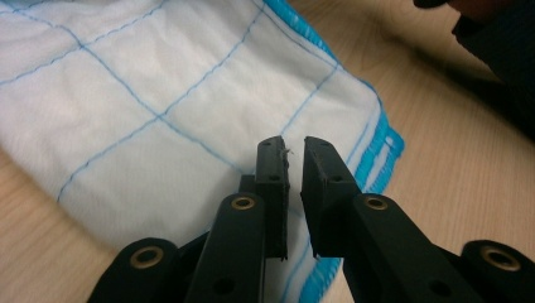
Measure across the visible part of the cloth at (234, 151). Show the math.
Actual size ≈ 17.9 cm
Edges: (5, 151), (401, 151)
Size in the image = 401 - 5 = 396 px
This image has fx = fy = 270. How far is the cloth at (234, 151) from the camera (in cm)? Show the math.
Distance from the camera = focal length · actual size / size in the image = 270 · 17.9 / 396 = 12.2 cm
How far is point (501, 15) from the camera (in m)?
0.156
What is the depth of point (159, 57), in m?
0.145
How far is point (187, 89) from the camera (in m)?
0.139
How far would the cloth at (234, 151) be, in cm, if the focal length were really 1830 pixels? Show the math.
Distance from the camera = focal length · actual size / size in the image = 1830 · 17.9 / 396 = 82.7 cm
